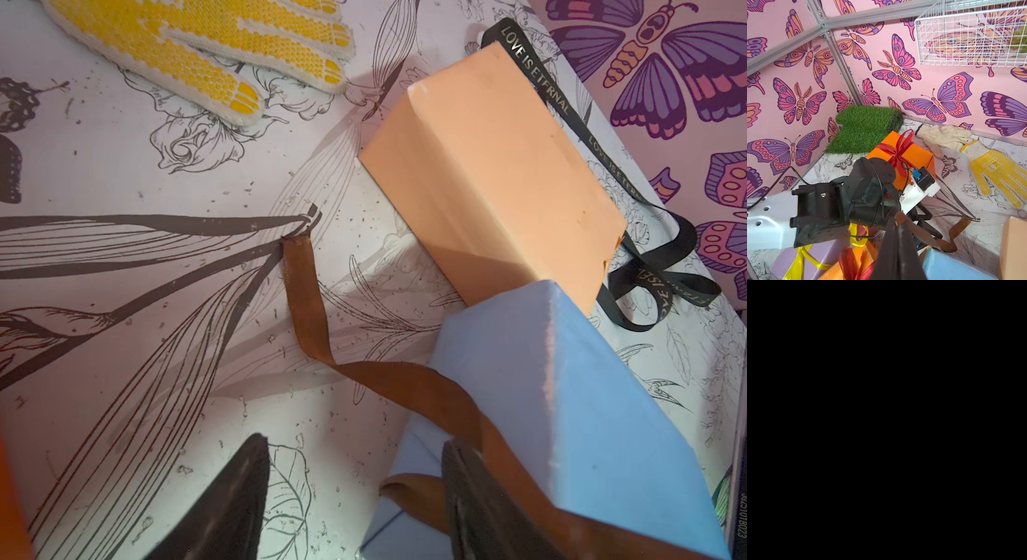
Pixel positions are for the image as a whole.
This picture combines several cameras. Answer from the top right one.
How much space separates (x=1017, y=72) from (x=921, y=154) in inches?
13.17

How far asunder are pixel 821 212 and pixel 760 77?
21.60 inches

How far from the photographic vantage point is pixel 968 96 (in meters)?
0.529

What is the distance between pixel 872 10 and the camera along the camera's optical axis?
50.3cm

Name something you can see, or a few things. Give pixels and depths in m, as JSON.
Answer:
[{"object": "yellow-dotted glove", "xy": [1002, 176], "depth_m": 0.450}, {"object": "white glove", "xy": [943, 137], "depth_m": 0.594}]

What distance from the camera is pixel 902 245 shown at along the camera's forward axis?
0.072m

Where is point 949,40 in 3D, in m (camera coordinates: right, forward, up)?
(0.180, 0.440, 0.269)

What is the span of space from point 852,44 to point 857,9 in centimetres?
13.6

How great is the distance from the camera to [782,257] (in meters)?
0.421

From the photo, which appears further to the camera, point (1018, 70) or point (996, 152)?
point (996, 152)

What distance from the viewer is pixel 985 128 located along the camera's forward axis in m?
0.572

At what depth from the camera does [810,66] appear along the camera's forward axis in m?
0.682

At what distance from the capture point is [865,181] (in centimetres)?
24.2

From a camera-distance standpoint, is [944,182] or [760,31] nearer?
[944,182]

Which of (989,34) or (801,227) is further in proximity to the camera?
(989,34)

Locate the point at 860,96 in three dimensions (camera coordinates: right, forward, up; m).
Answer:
(-0.144, 0.894, 0.227)

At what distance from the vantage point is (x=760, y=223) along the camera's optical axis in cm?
21.4

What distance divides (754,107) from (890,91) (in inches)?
20.10
